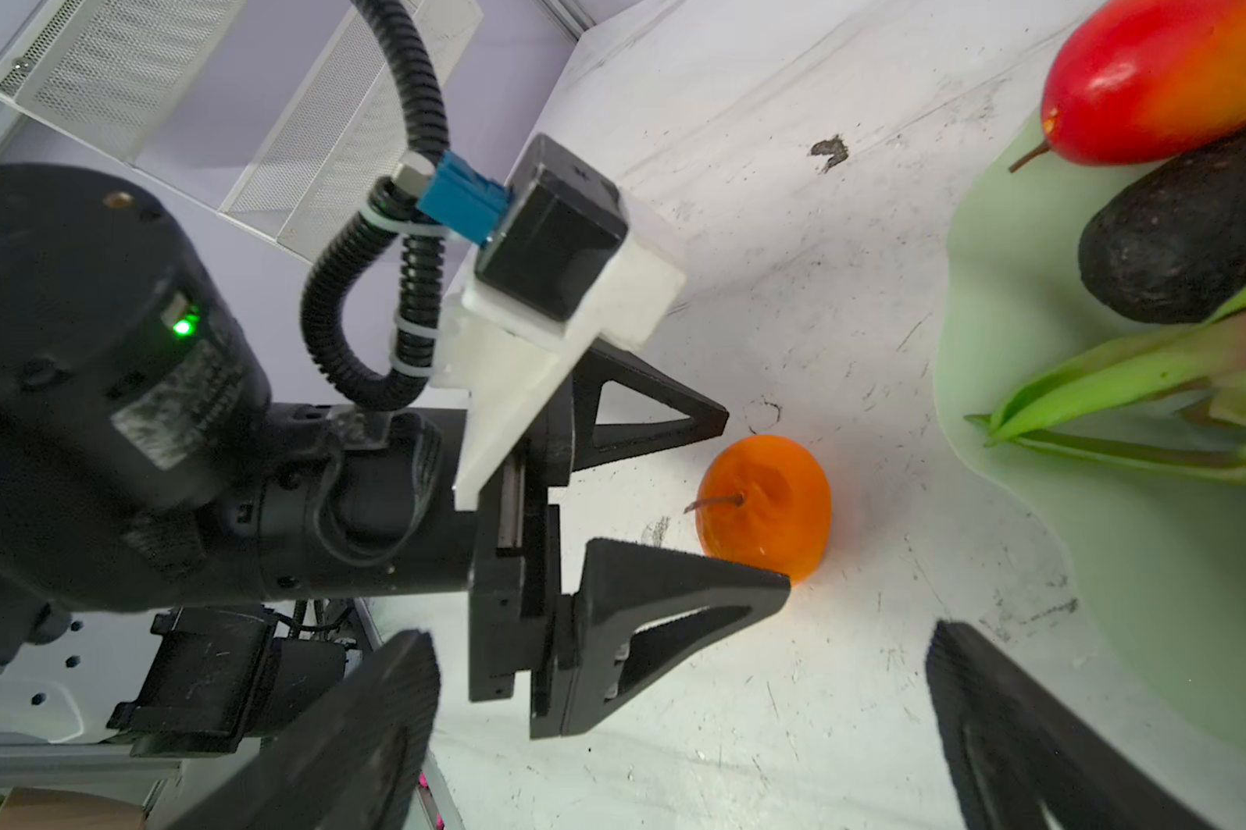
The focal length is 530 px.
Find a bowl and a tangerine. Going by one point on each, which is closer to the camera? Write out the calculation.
Bowl: at (1152, 629), depth ~ 12.1 cm
Tangerine: at (768, 506), depth ~ 21.8 cm
Compare the depths: 12.1 < 21.8
Closer to the camera: bowl
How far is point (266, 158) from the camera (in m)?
0.570
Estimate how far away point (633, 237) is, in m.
0.119
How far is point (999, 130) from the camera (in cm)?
26.9
